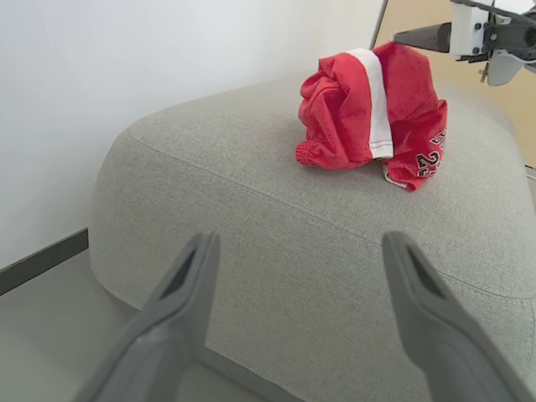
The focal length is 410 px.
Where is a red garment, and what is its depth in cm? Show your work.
Pixel: (374, 110)
Opposite edges: (361, 165), (390, 42)
Span in the image = sqrt((390 - 361)^2 + (165 - 42)^2) = 126 px
Physical span: about 12.7 cm
Distance from the camera = focal length * physical span / span in the image = 410 * 12.7 / 126 = 41.3 cm
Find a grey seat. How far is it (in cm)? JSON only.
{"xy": [202, 172], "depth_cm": 46.2}
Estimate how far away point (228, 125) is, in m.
0.518
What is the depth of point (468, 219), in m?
0.456
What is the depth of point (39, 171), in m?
0.641
